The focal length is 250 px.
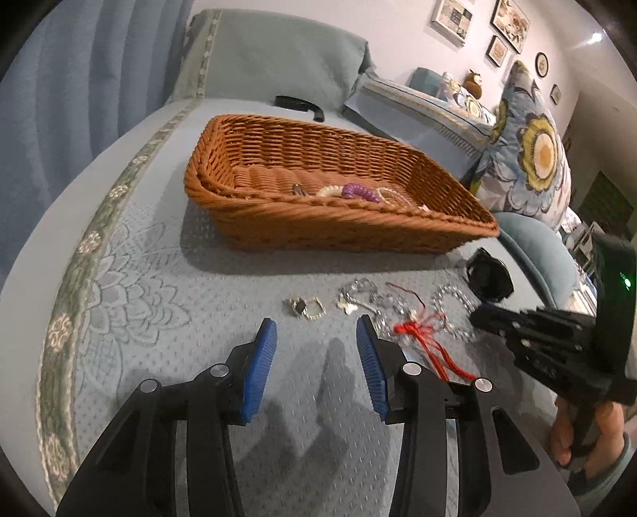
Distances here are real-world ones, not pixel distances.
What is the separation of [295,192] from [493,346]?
9.24 inches

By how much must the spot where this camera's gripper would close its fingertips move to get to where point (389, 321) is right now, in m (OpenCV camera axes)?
(0.051, 0.007, 0.037)

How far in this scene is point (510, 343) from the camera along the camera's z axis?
137mm

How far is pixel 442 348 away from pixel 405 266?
0.287 ft

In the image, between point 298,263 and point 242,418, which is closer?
point 242,418

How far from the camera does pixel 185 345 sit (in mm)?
117

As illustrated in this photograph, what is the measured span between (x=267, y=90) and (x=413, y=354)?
105.5cm

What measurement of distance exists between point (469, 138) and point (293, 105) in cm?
64.3

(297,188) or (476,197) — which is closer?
(297,188)

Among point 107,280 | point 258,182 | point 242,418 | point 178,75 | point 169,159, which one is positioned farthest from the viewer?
point 178,75

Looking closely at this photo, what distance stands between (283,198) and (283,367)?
0.09m

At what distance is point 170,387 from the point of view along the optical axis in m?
0.07

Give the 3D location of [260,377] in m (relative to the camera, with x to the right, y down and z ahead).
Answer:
(-0.022, 0.044, 0.085)

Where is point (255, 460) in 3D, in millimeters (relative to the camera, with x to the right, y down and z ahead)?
(-30, 93, 85)

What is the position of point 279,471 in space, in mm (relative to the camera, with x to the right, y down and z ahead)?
(-18, 99, 84)

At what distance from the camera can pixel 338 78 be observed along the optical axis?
86.4 cm

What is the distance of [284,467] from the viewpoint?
0.281ft

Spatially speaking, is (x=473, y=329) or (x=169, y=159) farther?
(x=169, y=159)

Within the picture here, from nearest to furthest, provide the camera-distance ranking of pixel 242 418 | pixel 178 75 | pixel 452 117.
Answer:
pixel 242 418 < pixel 452 117 < pixel 178 75

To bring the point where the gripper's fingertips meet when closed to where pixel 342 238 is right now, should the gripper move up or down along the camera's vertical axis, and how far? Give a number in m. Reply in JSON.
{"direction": "up", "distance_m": 0.054}

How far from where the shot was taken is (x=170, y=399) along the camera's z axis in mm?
63

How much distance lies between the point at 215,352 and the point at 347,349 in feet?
0.26

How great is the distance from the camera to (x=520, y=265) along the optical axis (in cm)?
36.8

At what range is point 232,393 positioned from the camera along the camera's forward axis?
0.07 metres

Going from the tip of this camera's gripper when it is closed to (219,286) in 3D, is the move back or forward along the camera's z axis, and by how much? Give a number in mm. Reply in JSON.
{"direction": "forward", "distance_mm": 21}

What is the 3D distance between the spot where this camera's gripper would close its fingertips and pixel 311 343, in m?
0.02

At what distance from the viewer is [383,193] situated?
0.27m
